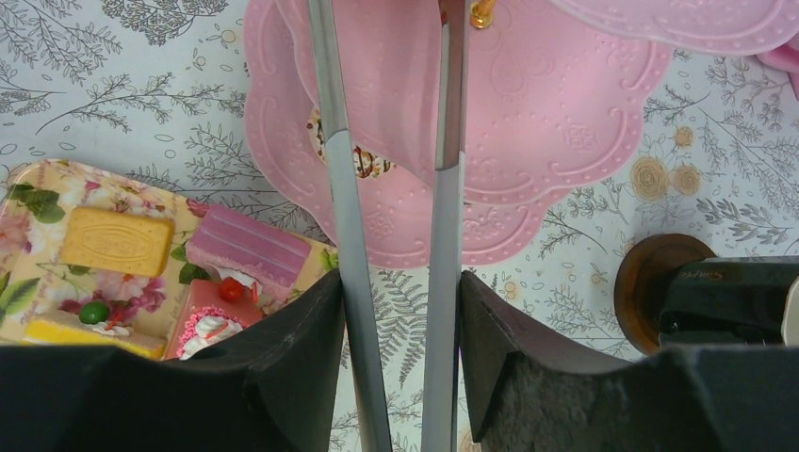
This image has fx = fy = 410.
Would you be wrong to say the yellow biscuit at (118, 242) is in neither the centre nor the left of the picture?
yes
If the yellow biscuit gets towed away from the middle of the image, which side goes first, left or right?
left
